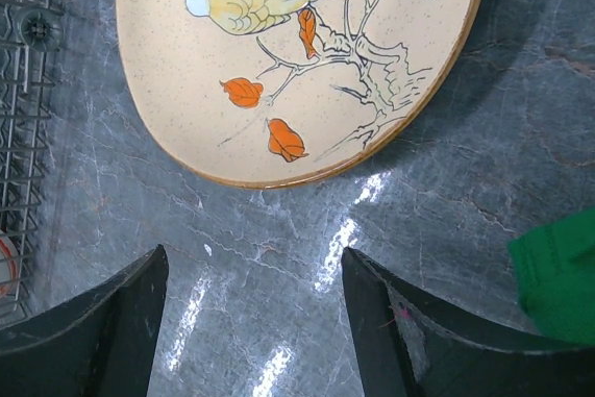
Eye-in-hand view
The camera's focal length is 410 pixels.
**Question:** Could you tell me how far to the left or right the green cloth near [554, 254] is from the fingers in centimeters?
**Answer:** 7.8 right

